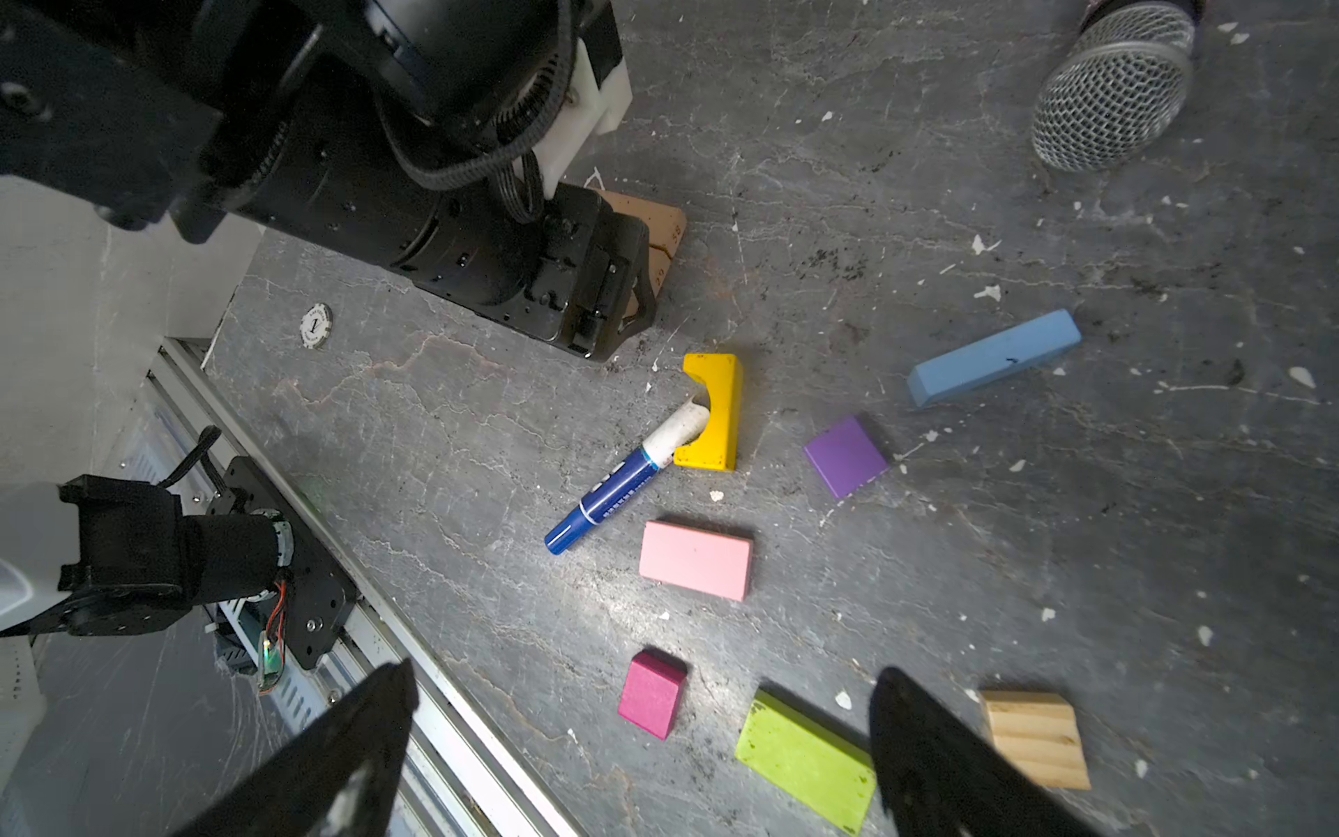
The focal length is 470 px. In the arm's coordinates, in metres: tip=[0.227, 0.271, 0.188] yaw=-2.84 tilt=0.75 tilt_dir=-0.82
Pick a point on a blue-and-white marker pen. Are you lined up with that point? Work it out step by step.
Blue-and-white marker pen: pixel (685, 425)
Where the gripper would land if lowered vertically: (759, 580)
Error right in the image ≈ -0.033 m
Error up in the image ≈ 0.079 m
Image right, in the arm's axes = (cos(yaw), sin(yaw)) = (cos(-2.84), sin(-2.84)) = (-0.955, -0.297)
Image up, in the arm's axes = (-sin(yaw), cos(yaw)) = (0.297, -0.955)
Move = error right × image right + error up × image up = -0.033 × (-0.955, -0.297) + 0.079 × (0.297, -0.955) = (0.055, -0.066) m
Target = tip + move = (0.227, 0.271) + (0.055, -0.066) = (0.282, 0.205) m
Length of the move = √(0.055² + (-0.066)²) = 0.086 m
Lined up (within 0.02 m)? 0.086 ≥ 0.02, so no
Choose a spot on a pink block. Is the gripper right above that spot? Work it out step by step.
Pink block: pixel (694, 559)
Where the gripper would land if lowered vertically: (759, 580)
Error right in the image ≈ -0.031 m
Error up in the image ≈ 0.011 m
Image right, in the arm's axes = (cos(yaw), sin(yaw)) = (cos(-2.84), sin(-2.84)) = (-0.955, -0.297)
Image up, in the arm's axes = (-sin(yaw), cos(yaw)) = (0.297, -0.955)
Move = error right × image right + error up × image up = -0.031 × (-0.955, -0.297) + 0.011 × (0.297, -0.955) = (0.033, -0.001) m
Target = tip + move = (0.227, 0.271) + (0.033, -0.001) = (0.260, 0.270) m
Length of the move = √(0.033² + (-0.001)²) = 0.033 m
Lined up (within 0.02 m)? 0.033 ≥ 0.02, so no
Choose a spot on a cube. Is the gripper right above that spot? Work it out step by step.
Cube: pixel (848, 460)
Where the gripper would land if lowered vertically: (759, 580)
Error right in the image ≈ 0.049 m
Error up in the image ≈ 0.057 m
Image right, in the arm's axes = (cos(yaw), sin(yaw)) = (cos(-2.84), sin(-2.84)) = (-0.955, -0.297)
Image up, in the arm's axes = (-sin(yaw), cos(yaw)) = (0.297, -0.955)
Move = error right × image right + error up × image up = 0.049 × (-0.955, -0.297) + 0.057 × (0.297, -0.955) = (-0.030, -0.069) m
Target = tip + move = (0.227, 0.271) + (-0.030, -0.069) = (0.197, 0.202) m
Length of the move = √((-0.030)² + (-0.069)²) = 0.075 m
Lined up (within 0.02 m)? 0.075 ≥ 0.02, so no
